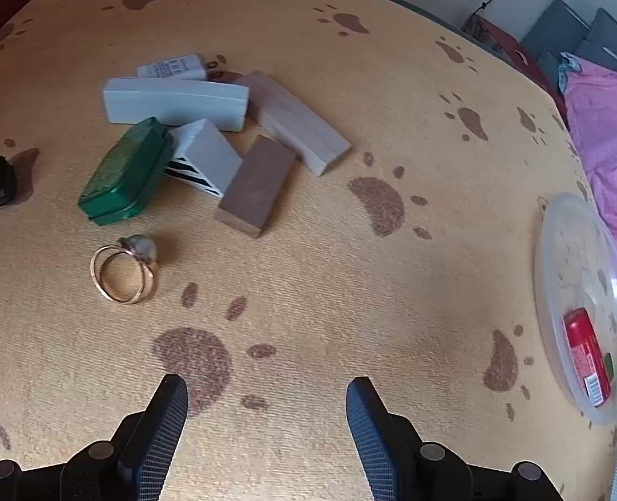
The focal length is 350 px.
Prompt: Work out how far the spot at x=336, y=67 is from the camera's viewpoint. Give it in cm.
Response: The spot at x=336, y=67 sits about 28.2 cm away.

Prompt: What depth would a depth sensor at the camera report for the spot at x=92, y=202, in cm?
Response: 14.9 cm, roughly.

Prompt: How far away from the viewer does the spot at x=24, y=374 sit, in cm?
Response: The camera is 12.9 cm from the spot at x=24, y=374.

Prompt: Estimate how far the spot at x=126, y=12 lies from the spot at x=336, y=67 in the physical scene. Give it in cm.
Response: About 21.1 cm.

